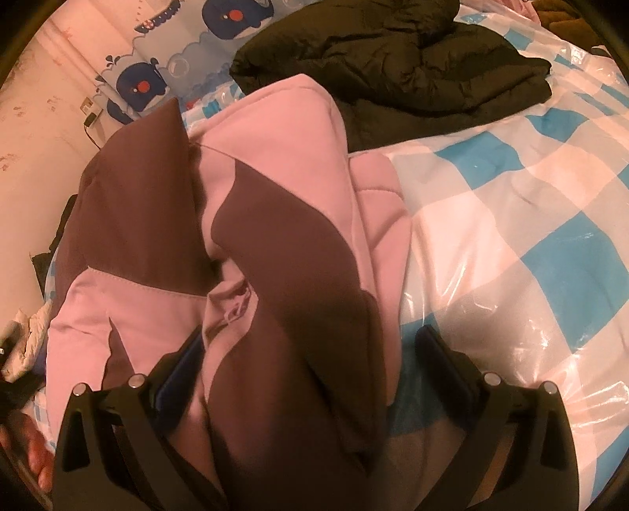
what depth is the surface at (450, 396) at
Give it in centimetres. approximately 6.4 cm
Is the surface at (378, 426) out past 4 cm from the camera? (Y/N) Y
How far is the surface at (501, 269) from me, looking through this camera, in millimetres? approximately 93 mm
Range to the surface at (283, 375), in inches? approximately 2.8 in
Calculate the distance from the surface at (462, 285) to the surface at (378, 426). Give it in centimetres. approximately 7.4 cm
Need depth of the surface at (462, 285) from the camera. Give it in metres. approximately 0.100 m
